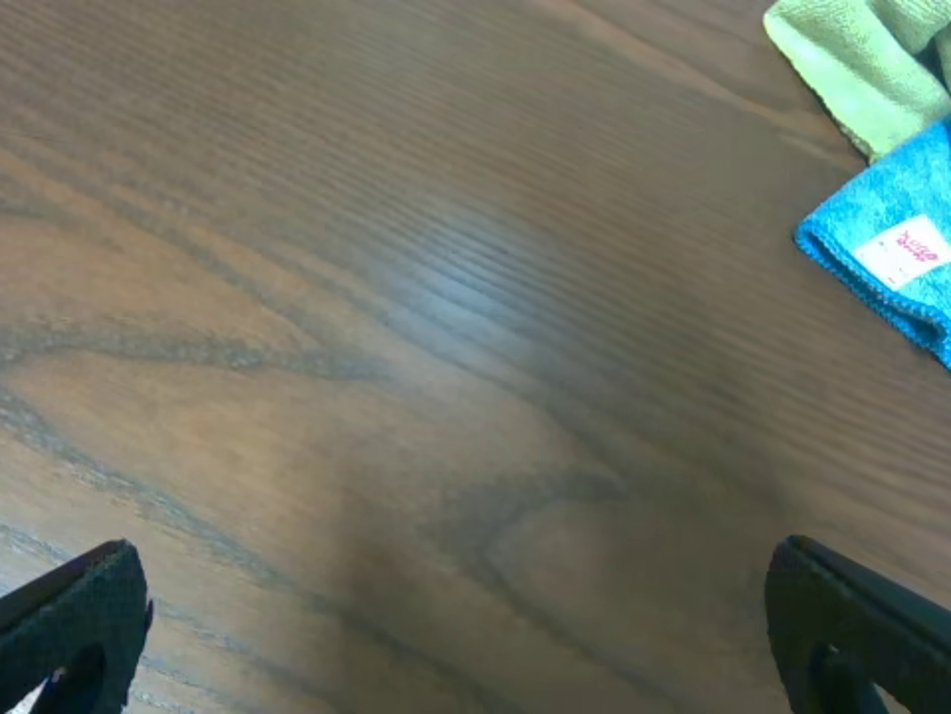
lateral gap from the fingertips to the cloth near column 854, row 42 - Right by 179 mm
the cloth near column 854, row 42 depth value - 280 mm
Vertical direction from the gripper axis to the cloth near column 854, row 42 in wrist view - Up
